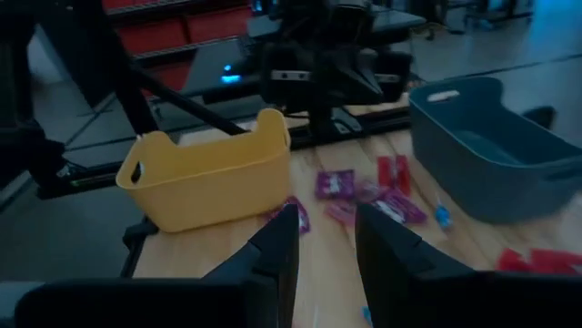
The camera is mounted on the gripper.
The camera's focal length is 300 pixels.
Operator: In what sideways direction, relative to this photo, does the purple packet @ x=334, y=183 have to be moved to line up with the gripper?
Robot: Left.
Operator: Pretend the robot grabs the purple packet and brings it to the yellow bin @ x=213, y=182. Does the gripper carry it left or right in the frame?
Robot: Left.
